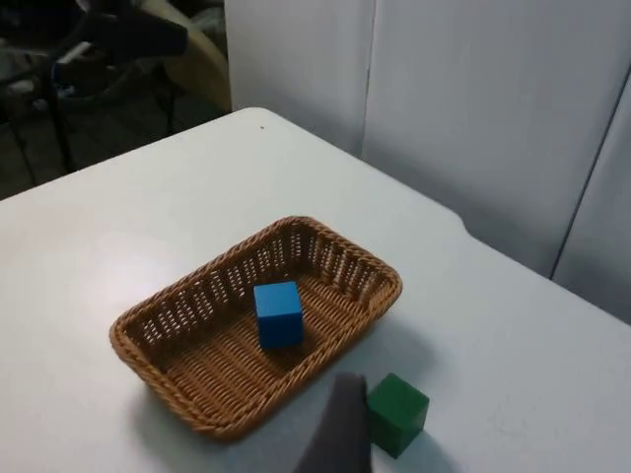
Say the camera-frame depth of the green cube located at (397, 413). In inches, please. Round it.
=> 23 in
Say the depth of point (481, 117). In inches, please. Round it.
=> 35 in
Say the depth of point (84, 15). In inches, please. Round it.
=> 17 in
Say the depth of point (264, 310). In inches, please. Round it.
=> 26 in
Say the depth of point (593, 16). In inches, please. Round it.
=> 28 in
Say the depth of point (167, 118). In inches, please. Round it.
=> 110 in
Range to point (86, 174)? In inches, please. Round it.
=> 39 in
